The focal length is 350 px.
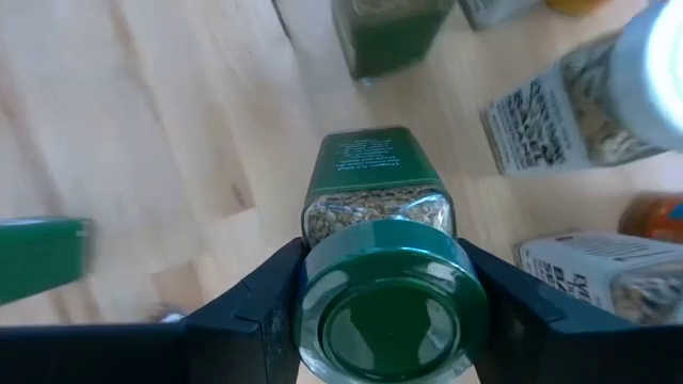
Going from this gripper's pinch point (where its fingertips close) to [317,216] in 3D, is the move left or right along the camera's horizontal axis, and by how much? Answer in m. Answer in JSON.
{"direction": "left", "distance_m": 0.019}

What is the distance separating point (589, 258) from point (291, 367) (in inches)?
4.94

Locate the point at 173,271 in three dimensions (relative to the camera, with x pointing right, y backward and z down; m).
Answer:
(-0.122, -0.241, 0.055)

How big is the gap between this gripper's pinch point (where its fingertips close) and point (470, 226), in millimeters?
103

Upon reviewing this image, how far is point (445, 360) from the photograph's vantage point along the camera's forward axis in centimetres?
7.3

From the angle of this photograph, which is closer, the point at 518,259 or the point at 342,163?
the point at 342,163

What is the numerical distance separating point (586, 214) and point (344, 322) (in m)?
0.182

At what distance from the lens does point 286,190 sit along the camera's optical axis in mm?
239

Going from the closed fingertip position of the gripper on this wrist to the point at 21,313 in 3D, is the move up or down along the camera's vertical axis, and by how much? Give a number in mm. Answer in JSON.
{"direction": "down", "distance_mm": 67}

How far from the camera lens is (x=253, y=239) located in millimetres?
240

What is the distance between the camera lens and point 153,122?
0.785 ft

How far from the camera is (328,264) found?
7.0 cm

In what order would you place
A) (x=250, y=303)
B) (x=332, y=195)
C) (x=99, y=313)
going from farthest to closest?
1. (x=99, y=313)
2. (x=332, y=195)
3. (x=250, y=303)

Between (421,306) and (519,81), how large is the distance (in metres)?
0.171

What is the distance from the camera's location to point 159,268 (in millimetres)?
241

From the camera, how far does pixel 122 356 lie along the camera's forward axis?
0.035 meters

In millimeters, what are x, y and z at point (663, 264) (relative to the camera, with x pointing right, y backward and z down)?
(105, -114, 24)

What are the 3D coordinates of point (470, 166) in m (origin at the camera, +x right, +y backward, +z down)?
(0.068, -0.193, -0.015)

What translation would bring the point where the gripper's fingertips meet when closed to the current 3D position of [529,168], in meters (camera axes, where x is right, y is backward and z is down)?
(0.073, -0.048, -0.030)

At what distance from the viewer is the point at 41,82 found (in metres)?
0.240

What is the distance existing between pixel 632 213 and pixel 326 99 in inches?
6.99

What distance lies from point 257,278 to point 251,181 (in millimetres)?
172

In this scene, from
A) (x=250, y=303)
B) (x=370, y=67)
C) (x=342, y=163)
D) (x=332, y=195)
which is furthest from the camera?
(x=370, y=67)

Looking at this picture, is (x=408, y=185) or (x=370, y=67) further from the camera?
(x=370, y=67)

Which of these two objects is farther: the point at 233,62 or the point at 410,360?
the point at 233,62

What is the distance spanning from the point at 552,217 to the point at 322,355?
6.70 inches

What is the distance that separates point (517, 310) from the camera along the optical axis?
66mm
